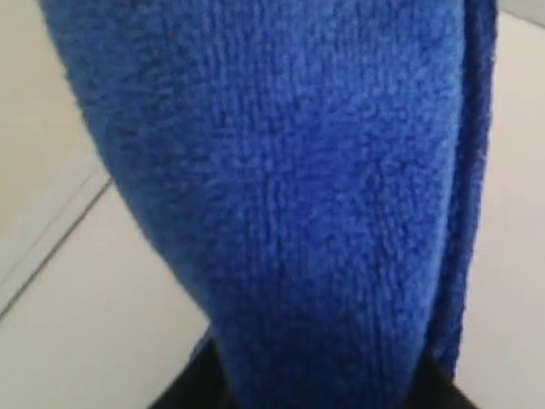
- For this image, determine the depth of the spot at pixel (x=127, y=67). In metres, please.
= 0.074
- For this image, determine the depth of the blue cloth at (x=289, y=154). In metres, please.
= 0.077
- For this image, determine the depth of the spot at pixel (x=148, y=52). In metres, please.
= 0.073
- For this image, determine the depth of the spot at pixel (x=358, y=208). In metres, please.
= 0.080
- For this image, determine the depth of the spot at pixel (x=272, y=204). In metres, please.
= 0.078
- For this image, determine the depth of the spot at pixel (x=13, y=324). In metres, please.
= 0.167
